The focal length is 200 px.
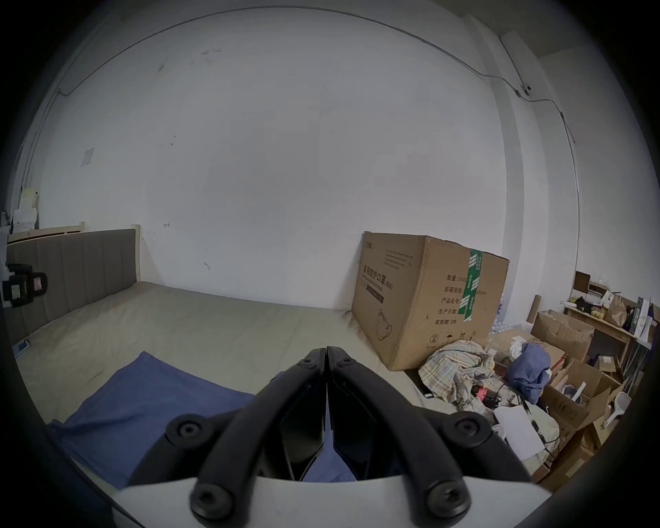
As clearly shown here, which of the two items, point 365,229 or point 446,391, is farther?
point 365,229

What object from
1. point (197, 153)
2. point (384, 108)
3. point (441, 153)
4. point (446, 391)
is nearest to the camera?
point (446, 391)

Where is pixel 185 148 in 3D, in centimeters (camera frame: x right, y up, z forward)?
(-92.6, 74.4, 87.9)

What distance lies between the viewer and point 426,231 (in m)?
1.194

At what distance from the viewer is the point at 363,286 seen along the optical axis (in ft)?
3.501

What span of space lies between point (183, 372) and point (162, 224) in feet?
3.341

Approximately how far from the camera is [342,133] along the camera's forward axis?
3.355 ft

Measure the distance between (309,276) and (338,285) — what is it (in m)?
0.188

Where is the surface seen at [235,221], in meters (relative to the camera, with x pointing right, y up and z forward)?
(-0.543, 0.249, 1.028)

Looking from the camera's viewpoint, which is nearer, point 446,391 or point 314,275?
point 446,391

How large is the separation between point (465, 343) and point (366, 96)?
152.8 centimetres

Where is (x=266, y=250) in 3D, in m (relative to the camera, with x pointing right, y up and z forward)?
(-0.363, 0.084, 1.085)

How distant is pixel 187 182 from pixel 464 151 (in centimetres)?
198.3

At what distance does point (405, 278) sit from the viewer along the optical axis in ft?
2.164

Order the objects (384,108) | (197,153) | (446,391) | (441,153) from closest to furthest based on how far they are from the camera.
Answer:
1. (446,391)
2. (197,153)
3. (384,108)
4. (441,153)

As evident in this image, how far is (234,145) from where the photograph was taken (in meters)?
0.940

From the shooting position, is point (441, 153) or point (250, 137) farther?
point (441, 153)

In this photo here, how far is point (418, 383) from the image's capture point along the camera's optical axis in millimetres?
556

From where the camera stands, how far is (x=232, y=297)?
1100mm

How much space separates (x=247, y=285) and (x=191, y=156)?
0.908 metres

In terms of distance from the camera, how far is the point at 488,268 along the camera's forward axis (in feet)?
2.051

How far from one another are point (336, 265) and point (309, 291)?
0.750 ft

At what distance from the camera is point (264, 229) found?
3.486 feet
